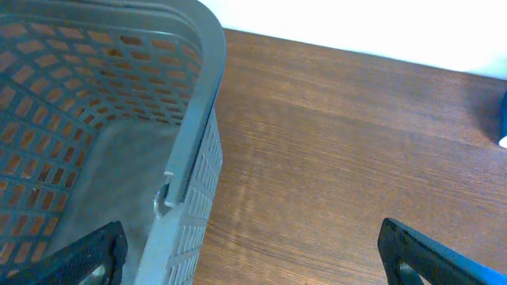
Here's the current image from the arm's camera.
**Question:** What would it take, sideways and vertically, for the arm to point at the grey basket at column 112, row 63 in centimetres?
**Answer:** Left 17.7cm, up 2.1cm

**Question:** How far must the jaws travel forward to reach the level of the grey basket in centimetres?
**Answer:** Approx. 25.6cm

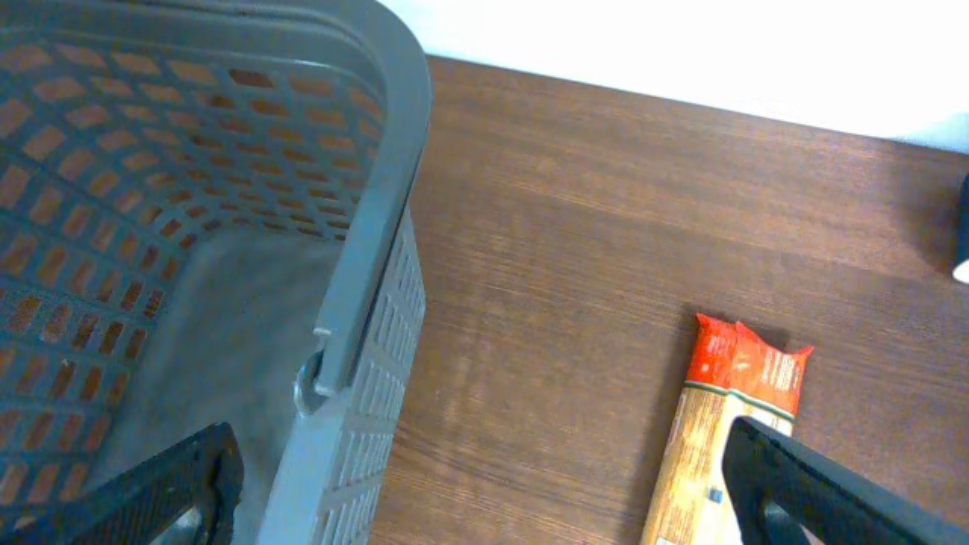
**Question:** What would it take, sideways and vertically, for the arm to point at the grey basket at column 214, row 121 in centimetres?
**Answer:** Left 17.7cm, up 2.1cm

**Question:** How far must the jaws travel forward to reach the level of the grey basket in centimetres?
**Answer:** Approx. 25.7cm

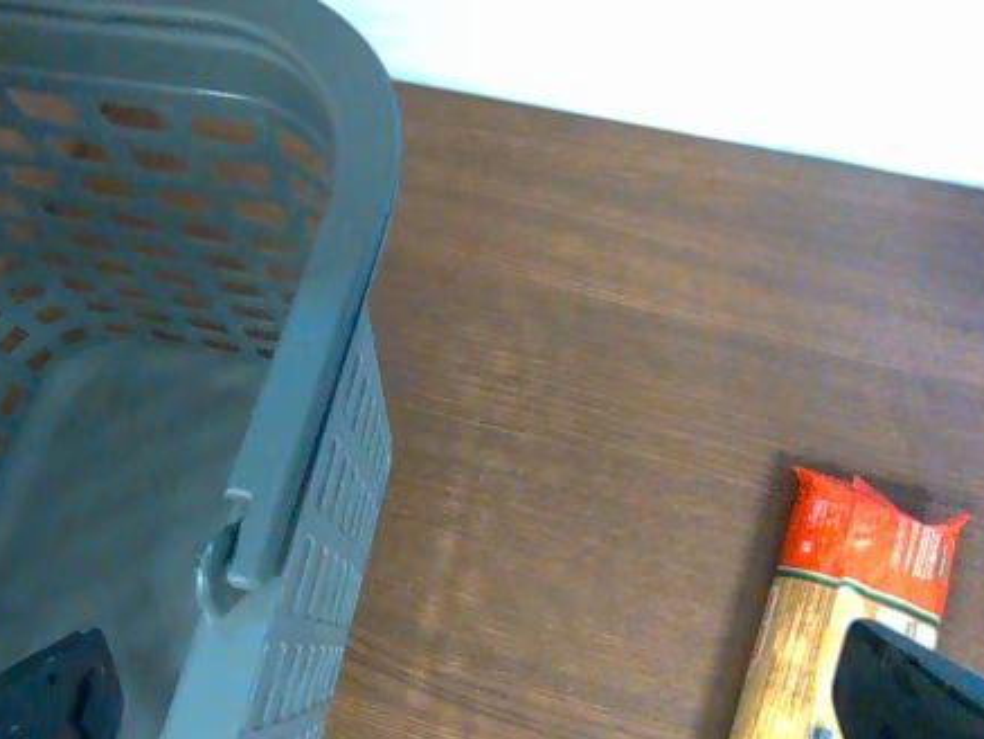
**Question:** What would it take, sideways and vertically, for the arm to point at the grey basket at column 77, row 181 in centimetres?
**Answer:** Left 17.7cm, up 2.1cm

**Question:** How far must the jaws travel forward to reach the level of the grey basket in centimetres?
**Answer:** Approx. 25.7cm

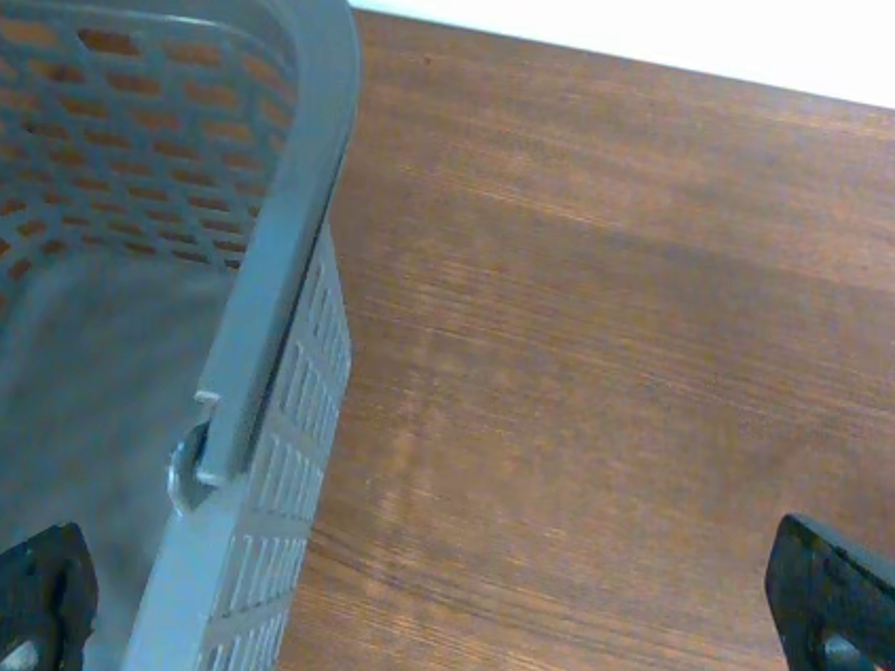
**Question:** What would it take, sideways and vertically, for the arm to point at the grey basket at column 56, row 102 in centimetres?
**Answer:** Left 17.7cm, up 2.1cm

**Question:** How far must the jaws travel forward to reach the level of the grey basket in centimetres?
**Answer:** Approx. 25.6cm

